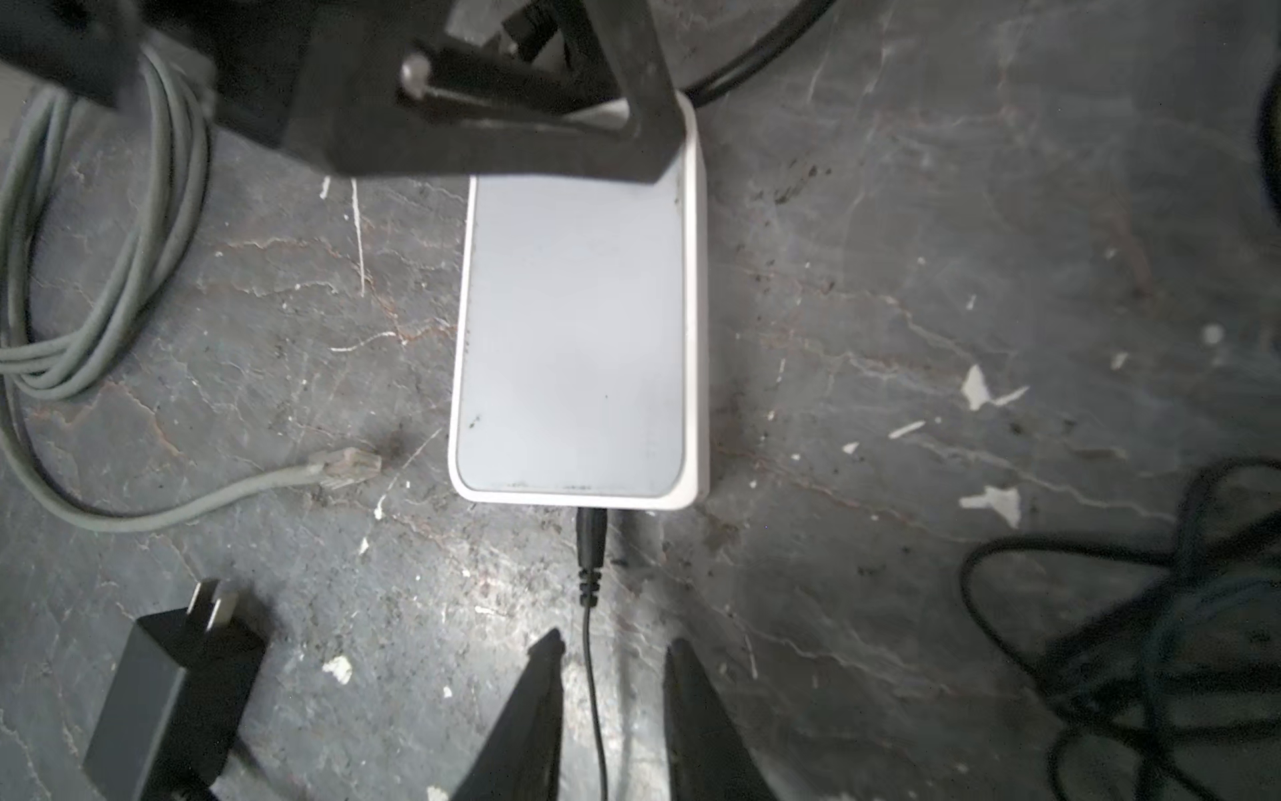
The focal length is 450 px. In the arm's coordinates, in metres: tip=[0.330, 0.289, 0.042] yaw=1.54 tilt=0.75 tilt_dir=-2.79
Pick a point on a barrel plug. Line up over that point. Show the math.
Barrel plug: pixel (590, 534)
Going straight down, the gripper lands at: (646, 624)
Error right in the picture: about -0.011 m
Error up in the picture: about 0.023 m
Picture right, in the arm's axes = (cos(yaw), sin(yaw)) = (cos(1.54), sin(1.54)) = (0.031, 1.000)
Picture up, in the arm's axes = (-sin(yaw), cos(yaw)) = (-1.000, 0.031)
Move = error right * picture right + error up * picture up = -0.011 * (0.031, 1.000) + 0.023 * (-1.000, 0.031) = (-0.023, -0.010) m
Target = tip + move = (0.330, 0.289) + (-0.023, -0.010) = (0.307, 0.279) m
Distance to move = sqrt((-0.023)^2 + (-0.010)^2) = 0.025 m
Lined up to begin with (within 0.02 m)? 0.025 >= 0.02, so no
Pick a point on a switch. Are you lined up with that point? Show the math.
Switch: pixel (575, 333)
Going straight down, the gripper lands at: (646, 624)
Error right in the picture: about -0.010 m
Error up in the picture: about 0.071 m
Picture right, in the arm's axes = (cos(yaw), sin(yaw)) = (cos(1.54), sin(1.54)) = (0.031, 1.000)
Picture up, in the arm's axes = (-sin(yaw), cos(yaw)) = (-1.000, 0.031)
Move = error right * picture right + error up * picture up = -0.010 * (0.031, 1.000) + 0.071 * (-1.000, 0.031) = (-0.071, -0.008) m
Target = tip + move = (0.330, 0.289) + (-0.071, -0.008) = (0.259, 0.281) m
Distance to move = sqrt((-0.071)^2 + (-0.008)^2) = 0.071 m
Lined up (within 0.02 m)? 0.071 >= 0.02, so no
